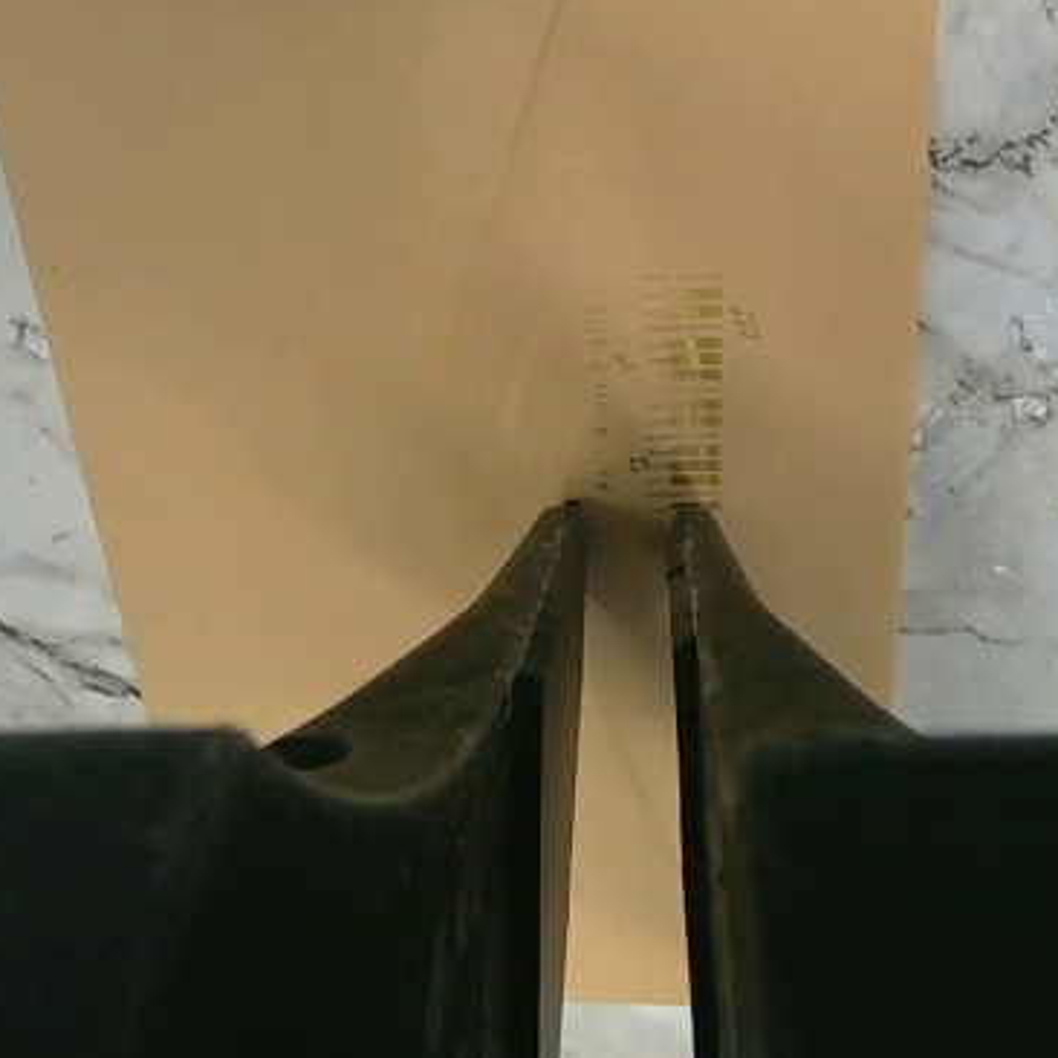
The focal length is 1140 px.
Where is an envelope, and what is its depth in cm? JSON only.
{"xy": [455, 70], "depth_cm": 12.8}
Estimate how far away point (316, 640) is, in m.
0.162
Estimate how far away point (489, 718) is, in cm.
8.2
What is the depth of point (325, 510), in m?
0.153
